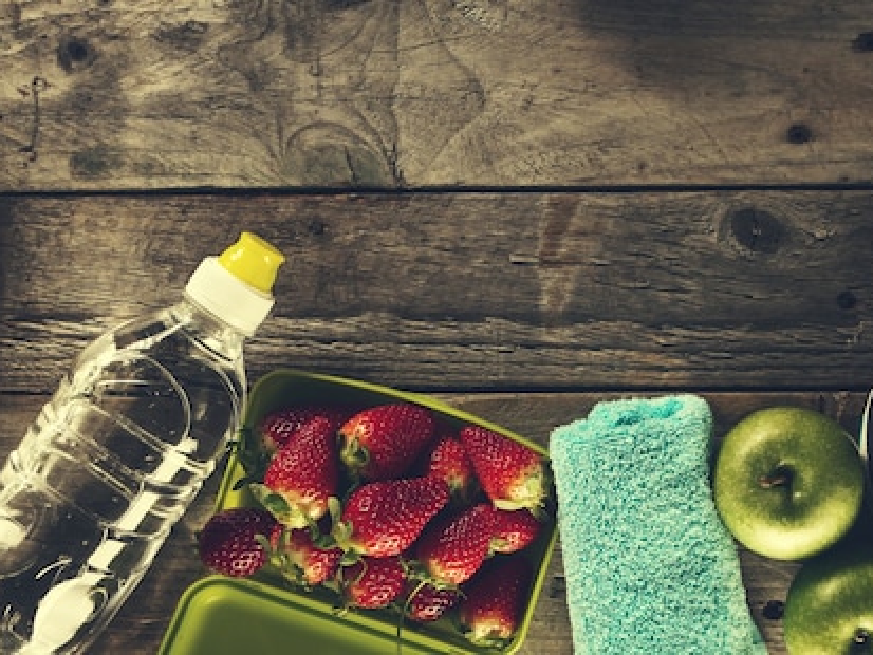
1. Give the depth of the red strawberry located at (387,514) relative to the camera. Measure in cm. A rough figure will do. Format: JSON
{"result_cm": 84}
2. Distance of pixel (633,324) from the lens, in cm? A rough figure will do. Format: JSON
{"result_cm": 93}
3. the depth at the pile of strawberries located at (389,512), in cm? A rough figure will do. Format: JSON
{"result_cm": 84}
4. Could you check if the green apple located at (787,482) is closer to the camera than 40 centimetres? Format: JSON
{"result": false}
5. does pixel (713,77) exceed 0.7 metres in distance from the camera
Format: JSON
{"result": true}
